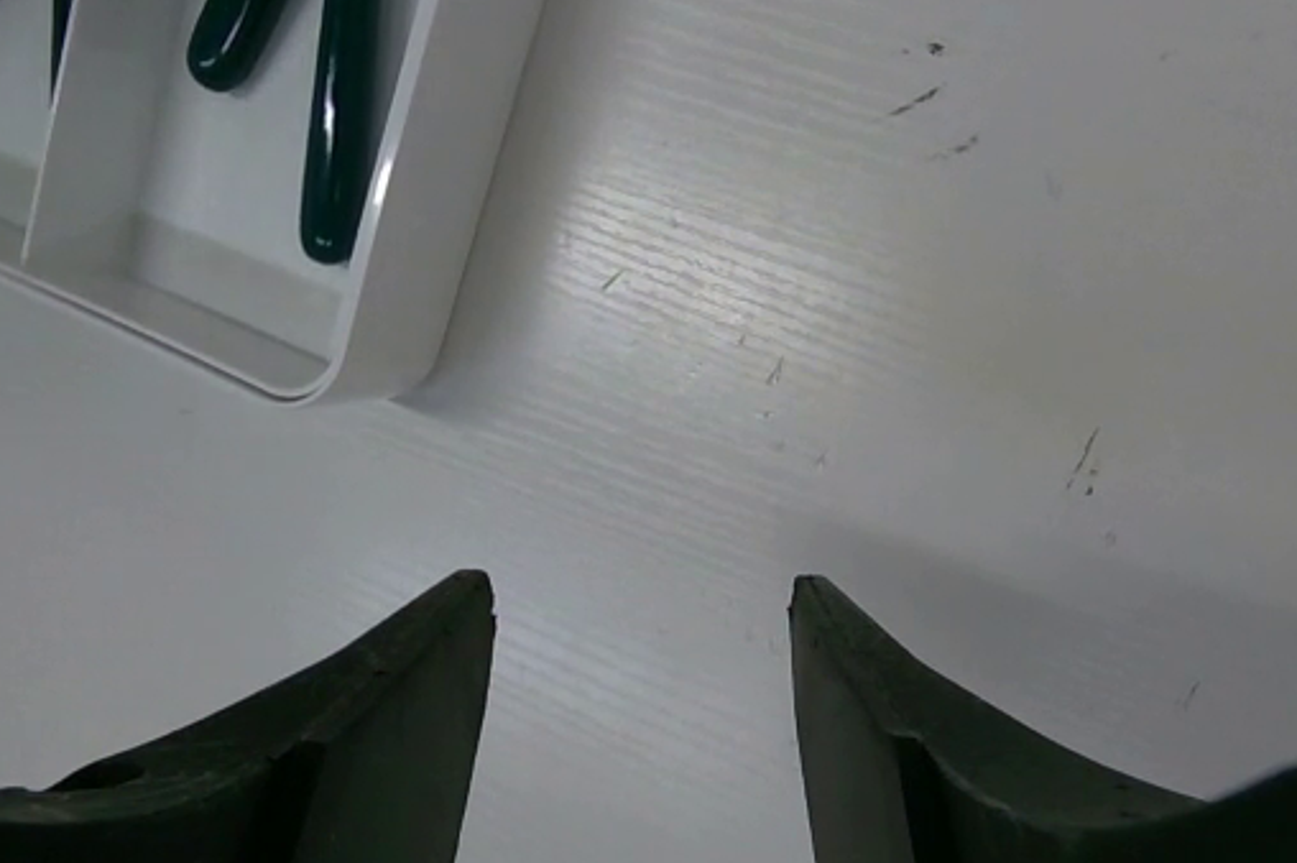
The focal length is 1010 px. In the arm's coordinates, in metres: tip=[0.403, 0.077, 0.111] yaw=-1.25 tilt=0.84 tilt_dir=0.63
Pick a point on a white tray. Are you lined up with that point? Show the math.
White tray: pixel (134, 195)
Where the gripper would land, going straight down: (784, 515)
Error right in the image ≈ -0.186 m
Error up in the image ≈ 0.084 m
Image right, in the arm's axes = (cos(yaw), sin(yaw)) = (cos(-1.25), sin(-1.25)) = (0.315, -0.949)
Image up, in the arm's axes = (-sin(yaw), cos(yaw)) = (0.949, 0.315)
Move = error right × image right + error up × image up = -0.186 × (0.315, -0.949) + 0.084 × (0.949, 0.315) = (0.021, 0.203) m
Goal = tip + move = (0.403, 0.077) + (0.021, 0.203) = (0.424, 0.280) m
Distance to move = √(0.021² + 0.203²) = 0.204 m
Lined up (within 0.02 m)? 0.204 ≥ 0.02, so no
